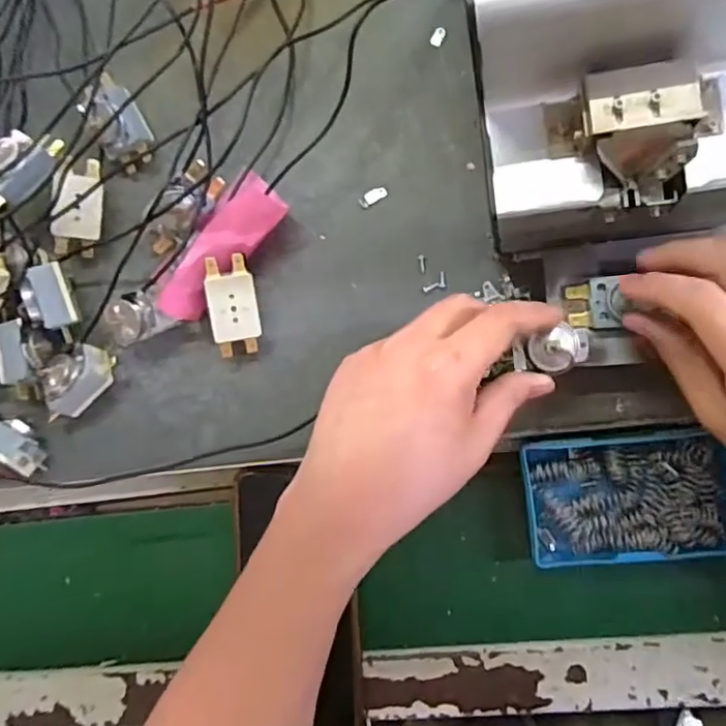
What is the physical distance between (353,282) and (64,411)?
194mm

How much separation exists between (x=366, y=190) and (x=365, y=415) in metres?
0.17

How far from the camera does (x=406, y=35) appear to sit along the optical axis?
35.3 cm

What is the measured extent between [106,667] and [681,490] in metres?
0.39

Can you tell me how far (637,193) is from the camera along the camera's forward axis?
271 millimetres

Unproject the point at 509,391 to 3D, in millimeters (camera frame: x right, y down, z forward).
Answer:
(71, 13, 296)

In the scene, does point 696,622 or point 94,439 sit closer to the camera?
point 696,622

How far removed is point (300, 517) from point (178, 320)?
16.5 centimetres

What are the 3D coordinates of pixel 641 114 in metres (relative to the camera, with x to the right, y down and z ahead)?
(0.114, -0.102, 0.243)

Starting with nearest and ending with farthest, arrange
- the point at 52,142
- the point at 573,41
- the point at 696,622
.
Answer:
the point at 573,41
the point at 696,622
the point at 52,142

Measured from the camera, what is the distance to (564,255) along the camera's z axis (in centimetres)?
33.2

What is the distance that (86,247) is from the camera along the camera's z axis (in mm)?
407

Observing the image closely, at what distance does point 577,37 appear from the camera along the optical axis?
0.24 meters

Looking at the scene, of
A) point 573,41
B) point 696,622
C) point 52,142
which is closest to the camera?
point 573,41

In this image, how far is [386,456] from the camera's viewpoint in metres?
0.26

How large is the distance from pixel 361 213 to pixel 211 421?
15.8 centimetres

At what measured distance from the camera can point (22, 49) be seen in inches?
16.53

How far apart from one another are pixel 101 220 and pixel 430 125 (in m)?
0.22

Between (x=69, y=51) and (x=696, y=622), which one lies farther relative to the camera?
(x=69, y=51)

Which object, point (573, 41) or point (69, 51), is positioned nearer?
point (573, 41)

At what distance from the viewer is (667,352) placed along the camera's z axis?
0.28 metres

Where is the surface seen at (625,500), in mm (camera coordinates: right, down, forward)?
(150, 78, 348)

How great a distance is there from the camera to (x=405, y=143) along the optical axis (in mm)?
370
